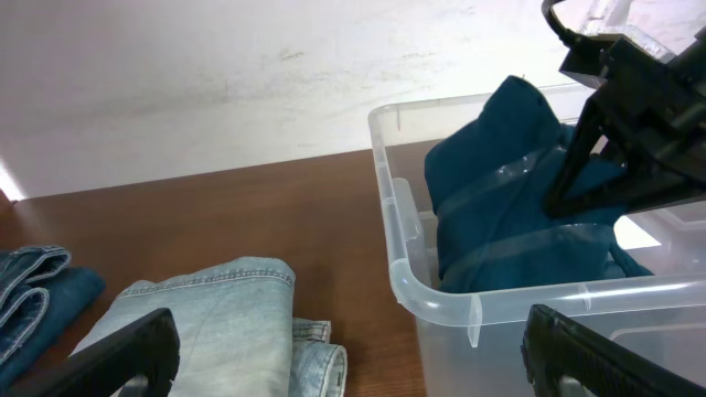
<question>How far ahead of the fingertips, along the approach axis, is the container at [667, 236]? Roughly is fine. Tell me briefly.</question>
<answer>About 0.23 m along the axis.</answer>
<question>The cloth at [256, 353] or the blue garment at [47, 291]: which one is nearer the fingertips? Answer in a sentence.</question>
<answer>The answer is the cloth.</answer>
<question>In order to align with the container, should the arm translate left or right? Tell me briefly.</question>
<answer>My answer: right.</answer>
